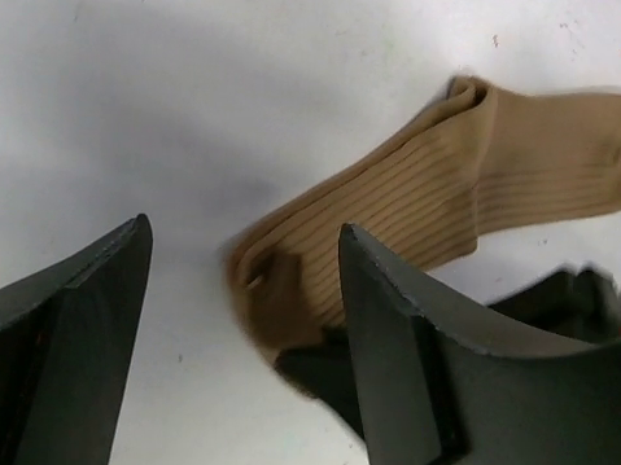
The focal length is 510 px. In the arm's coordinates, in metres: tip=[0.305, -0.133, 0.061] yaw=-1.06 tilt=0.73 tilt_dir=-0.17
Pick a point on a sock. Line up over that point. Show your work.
Sock: at (494, 158)
Spot straight below the gripper: (181, 178)
Offset right in the image ≈ 0.165 m
Offset up in the image ≈ -0.012 m, ignoring height (the point only appears above the landing spot because of the viewpoint)
Image right, in the arm's axes = (cos(yaw), sin(yaw)) = (cos(-1.06), sin(-1.06)) = (0.489, -0.872)
Image up, in the arm's axes = (-sin(yaw), cos(yaw)) = (0.872, 0.489)
Move = offset right × image right + offset up × image up = 0.165 × (0.489, -0.872) + (-0.012) × (0.872, 0.489) = (0.070, -0.150) m
New position = tip + move = (0.305, -0.133) + (0.070, -0.150) = (0.375, -0.283) m
Distance to move = √(0.070² + (-0.150)²) = 0.166 m
Lined up before moving (within 0.02 m)? 0.166 ≥ 0.02, so no
